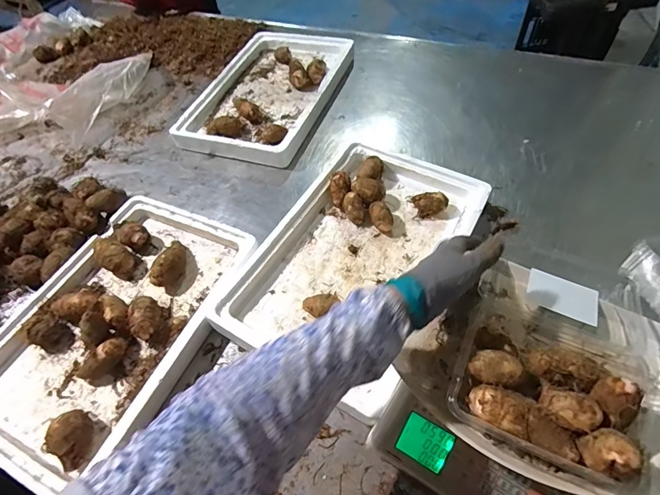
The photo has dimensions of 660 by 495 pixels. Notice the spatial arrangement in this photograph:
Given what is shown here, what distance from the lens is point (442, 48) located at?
1.07 metres

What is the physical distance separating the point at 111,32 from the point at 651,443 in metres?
1.66

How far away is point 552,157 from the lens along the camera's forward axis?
31.99 inches

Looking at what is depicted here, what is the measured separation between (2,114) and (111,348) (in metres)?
0.88

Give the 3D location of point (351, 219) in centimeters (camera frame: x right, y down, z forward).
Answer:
(3.8, -5.1, 69.0)

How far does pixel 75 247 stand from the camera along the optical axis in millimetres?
701

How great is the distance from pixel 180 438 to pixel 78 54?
1412 mm

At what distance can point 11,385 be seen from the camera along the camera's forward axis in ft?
1.91

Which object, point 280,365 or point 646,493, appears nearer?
point 280,365

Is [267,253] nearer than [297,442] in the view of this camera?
No

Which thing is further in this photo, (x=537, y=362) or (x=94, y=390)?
(x=94, y=390)

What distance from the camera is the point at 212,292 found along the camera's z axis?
2.030 ft

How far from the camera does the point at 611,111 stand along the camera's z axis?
87.4cm

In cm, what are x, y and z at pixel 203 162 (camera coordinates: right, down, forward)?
(-28.9, -19.2, 86.2)

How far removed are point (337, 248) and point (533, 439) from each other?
39.9cm

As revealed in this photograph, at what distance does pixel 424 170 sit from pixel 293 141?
11.36 inches

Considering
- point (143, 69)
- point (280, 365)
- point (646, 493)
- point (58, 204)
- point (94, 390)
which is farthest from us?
point (143, 69)

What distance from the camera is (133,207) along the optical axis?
0.74 metres

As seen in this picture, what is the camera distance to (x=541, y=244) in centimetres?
68.0

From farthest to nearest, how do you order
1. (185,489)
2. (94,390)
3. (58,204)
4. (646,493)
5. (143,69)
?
1. (143,69)
2. (58,204)
3. (94,390)
4. (646,493)
5. (185,489)

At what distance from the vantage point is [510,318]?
1.548 ft

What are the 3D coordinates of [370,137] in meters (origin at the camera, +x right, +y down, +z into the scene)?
(0.093, -0.252, 0.873)

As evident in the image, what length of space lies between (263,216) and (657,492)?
65.7 centimetres
